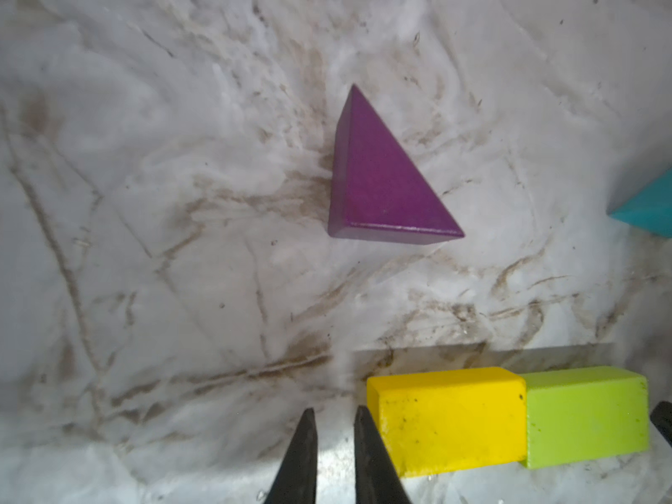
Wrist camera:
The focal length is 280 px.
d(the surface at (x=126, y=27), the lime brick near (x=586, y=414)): 221 mm
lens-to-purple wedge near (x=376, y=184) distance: 87 mm
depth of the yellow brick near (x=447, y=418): 101 mm
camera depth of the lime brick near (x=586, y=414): 112 mm
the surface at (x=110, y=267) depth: 98 mm
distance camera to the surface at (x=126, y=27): 103 mm
